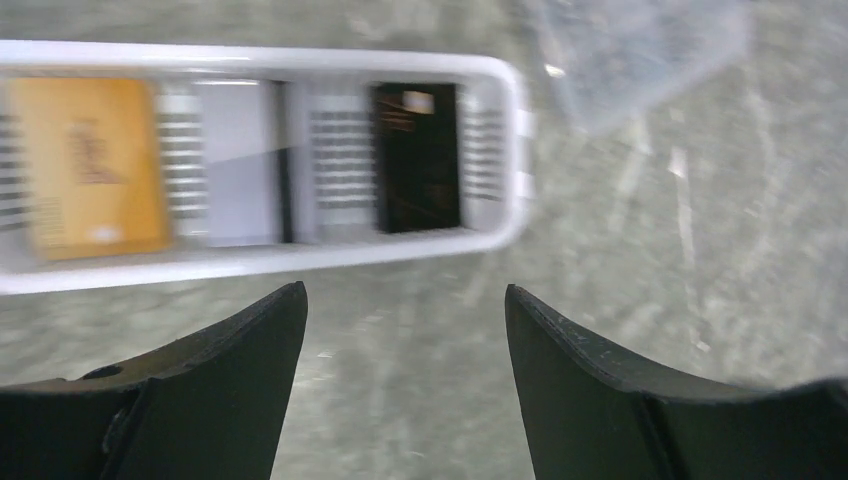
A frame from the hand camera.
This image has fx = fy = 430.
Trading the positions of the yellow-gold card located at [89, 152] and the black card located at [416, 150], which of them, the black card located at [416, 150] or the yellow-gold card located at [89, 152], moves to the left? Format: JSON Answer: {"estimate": "the black card"}
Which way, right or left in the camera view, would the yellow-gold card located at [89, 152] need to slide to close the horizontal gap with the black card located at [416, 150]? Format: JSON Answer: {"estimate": "right"}
